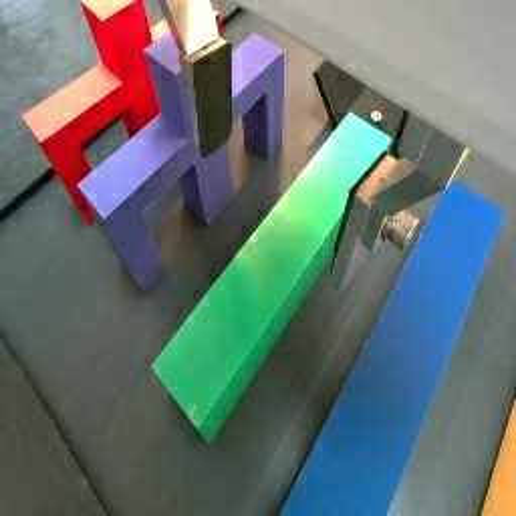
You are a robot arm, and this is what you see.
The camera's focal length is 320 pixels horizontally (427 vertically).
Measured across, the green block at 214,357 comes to 4.8 centimeters.
